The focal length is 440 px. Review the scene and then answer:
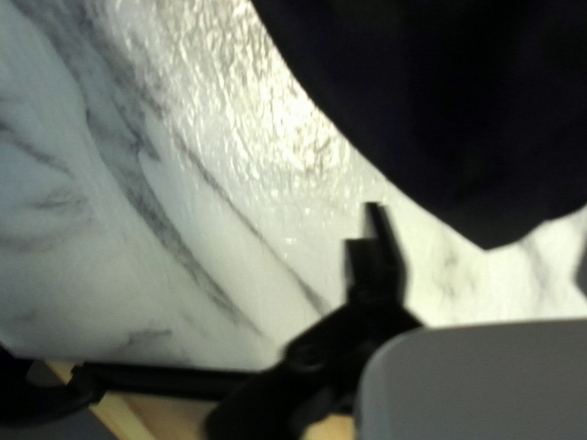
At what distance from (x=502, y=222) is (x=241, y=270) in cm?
12.4

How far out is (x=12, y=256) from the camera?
0.872 ft

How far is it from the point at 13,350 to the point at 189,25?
30.7cm

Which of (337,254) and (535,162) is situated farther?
(337,254)

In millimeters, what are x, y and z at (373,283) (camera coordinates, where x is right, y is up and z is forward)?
(21, -17, 116)

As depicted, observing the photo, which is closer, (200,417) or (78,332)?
(78,332)

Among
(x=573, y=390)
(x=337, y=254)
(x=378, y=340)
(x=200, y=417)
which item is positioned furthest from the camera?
(x=200, y=417)

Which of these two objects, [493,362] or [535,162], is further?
[535,162]

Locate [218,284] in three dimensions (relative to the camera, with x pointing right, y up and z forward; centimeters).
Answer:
(-4.0, -3.4, 23.9)

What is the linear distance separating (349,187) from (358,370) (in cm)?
9.1

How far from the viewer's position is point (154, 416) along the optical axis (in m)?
0.389

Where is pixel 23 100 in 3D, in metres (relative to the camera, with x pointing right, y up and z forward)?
(-0.114, 0.050, 0.192)

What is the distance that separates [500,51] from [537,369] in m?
0.098

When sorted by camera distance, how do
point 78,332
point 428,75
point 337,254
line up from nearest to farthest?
point 428,75 < point 337,254 < point 78,332

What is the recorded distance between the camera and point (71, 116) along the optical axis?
192 millimetres

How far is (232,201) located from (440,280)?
0.101 m

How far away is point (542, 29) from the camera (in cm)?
12.6

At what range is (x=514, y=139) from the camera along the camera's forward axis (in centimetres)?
14.5

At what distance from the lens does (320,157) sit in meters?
0.176

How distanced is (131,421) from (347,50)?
394 mm

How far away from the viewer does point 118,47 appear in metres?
0.166

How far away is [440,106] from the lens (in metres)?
0.144

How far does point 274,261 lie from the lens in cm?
21.8
